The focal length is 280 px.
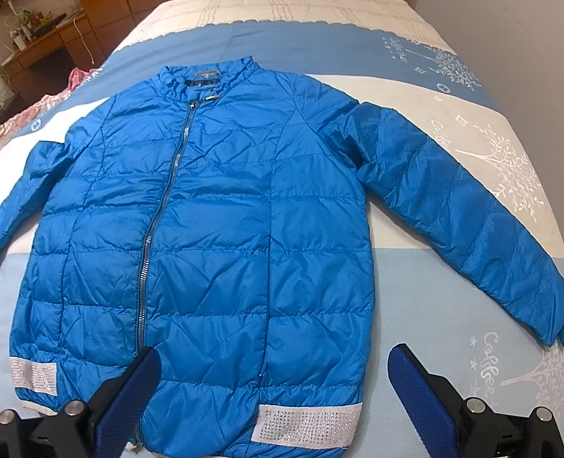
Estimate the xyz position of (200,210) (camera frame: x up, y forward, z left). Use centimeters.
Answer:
(2.1, 29.3, 8.6)

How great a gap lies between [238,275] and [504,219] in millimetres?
321

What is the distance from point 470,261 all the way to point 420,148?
5.64 inches

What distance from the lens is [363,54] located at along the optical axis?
509 millimetres

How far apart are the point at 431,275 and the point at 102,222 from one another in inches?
15.36

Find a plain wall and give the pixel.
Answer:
(550, 46)

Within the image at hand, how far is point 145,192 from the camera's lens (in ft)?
1.021

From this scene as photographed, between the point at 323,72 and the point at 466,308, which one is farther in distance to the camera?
the point at 323,72

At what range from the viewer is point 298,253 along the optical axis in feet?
0.895

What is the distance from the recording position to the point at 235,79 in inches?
16.71

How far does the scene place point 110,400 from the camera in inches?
2.57

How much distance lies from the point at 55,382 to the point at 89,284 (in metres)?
0.123

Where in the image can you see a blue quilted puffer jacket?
(201, 248)

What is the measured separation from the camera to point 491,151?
39.1 cm

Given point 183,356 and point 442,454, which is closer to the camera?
point 442,454

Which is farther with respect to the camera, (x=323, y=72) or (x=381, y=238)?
(x=323, y=72)

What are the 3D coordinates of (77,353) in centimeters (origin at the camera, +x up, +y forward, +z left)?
(-12.4, 22.2, 21.8)

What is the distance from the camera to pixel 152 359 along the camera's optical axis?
96mm

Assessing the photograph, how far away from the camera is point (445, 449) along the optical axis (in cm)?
5.4
